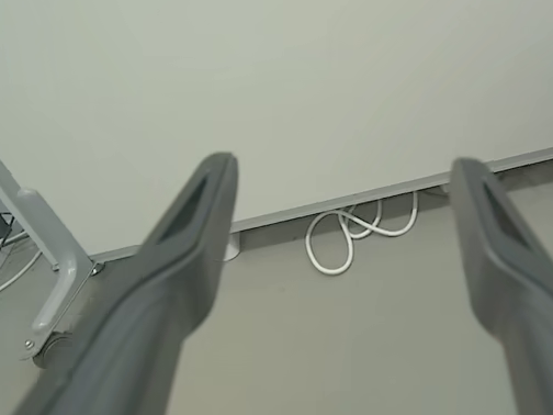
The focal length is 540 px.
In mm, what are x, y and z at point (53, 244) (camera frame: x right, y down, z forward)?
(-391, 61, 1017)

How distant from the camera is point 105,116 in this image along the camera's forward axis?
84.9 cm

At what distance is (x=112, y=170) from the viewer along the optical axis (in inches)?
36.10

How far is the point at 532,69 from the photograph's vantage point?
67.4 centimetres

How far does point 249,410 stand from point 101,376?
2.319ft

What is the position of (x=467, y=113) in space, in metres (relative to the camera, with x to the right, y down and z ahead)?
(0.274, -0.134, 0.735)

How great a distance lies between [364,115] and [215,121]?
22.5 cm

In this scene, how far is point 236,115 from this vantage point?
31.68 inches

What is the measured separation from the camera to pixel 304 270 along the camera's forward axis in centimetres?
89.4

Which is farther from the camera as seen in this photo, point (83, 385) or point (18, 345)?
point (18, 345)

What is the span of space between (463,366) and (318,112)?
39.1cm

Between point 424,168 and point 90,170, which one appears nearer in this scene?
point 424,168

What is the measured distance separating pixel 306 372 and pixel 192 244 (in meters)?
0.69

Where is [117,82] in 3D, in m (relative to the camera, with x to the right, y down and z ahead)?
(-0.231, -0.184, 0.806)

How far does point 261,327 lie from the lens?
835mm

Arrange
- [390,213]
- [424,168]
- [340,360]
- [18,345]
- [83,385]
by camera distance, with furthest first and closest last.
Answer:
[18,345] → [390,213] → [424,168] → [340,360] → [83,385]

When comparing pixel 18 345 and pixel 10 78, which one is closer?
pixel 10 78

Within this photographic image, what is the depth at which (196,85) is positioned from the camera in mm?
784

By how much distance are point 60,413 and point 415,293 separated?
28.78 inches

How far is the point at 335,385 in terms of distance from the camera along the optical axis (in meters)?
0.70

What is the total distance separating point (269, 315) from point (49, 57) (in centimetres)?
49.8

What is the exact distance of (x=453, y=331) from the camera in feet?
2.25

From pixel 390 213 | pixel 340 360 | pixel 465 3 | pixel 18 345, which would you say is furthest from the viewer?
pixel 18 345
